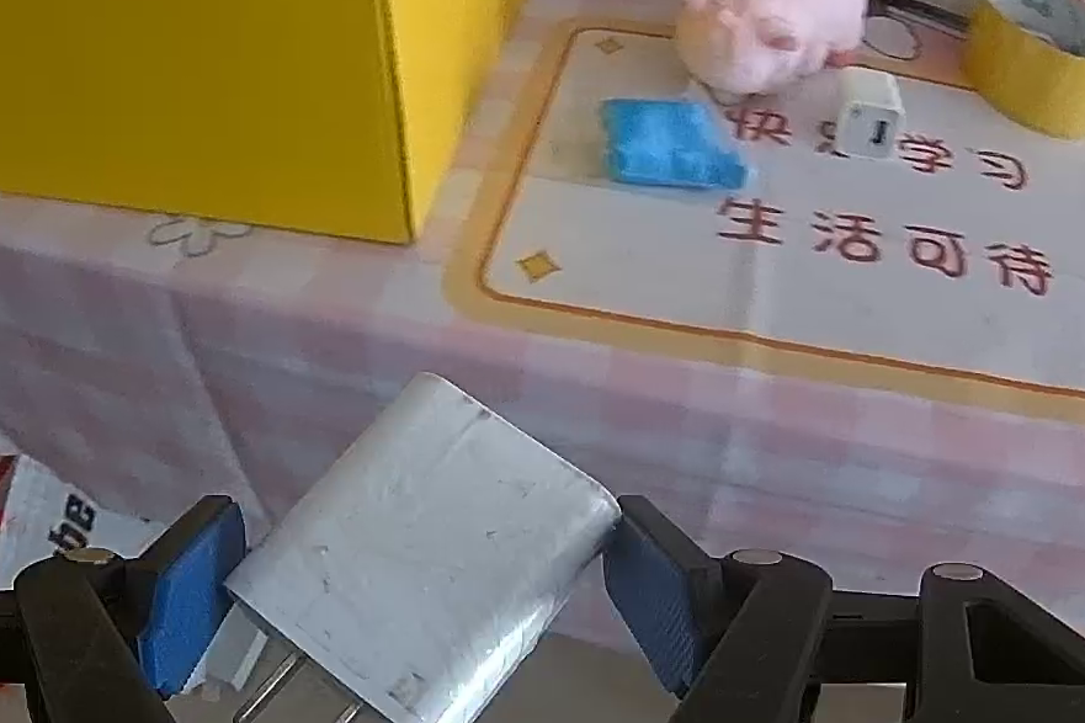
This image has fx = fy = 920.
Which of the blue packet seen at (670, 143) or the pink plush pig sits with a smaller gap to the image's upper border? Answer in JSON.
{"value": "the pink plush pig"}

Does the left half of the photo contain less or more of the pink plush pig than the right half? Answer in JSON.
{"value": "less"}

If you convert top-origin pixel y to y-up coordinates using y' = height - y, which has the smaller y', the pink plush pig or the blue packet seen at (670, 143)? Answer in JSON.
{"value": "the blue packet"}

